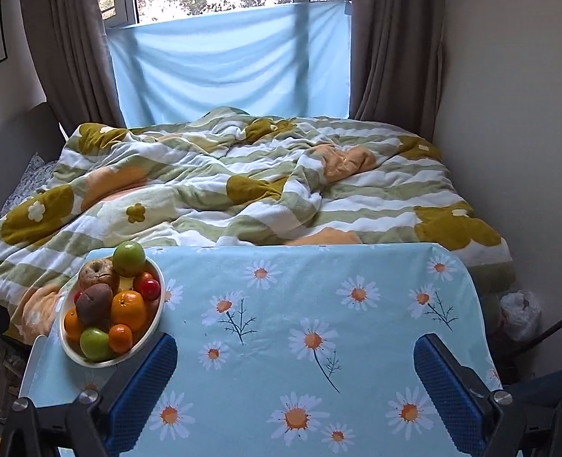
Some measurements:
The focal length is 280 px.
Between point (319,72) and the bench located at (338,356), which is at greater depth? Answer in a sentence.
Of the two, point (319,72) and the bench located at (338,356), the farther is point (319,72).
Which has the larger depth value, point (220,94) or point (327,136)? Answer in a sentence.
Seen from the camera, of point (220,94) and point (327,136) the further one is point (220,94).
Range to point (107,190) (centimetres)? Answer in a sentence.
The range from the camera to point (107,190) is 84.4 cm.
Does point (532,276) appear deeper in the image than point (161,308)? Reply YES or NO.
YES
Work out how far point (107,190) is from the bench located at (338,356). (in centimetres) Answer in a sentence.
The distance from point (107,190) to the bench located at (338,356) is 90.2 cm.
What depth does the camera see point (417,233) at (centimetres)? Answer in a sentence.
From the lens, point (417,233) is about 62.0 cm away.
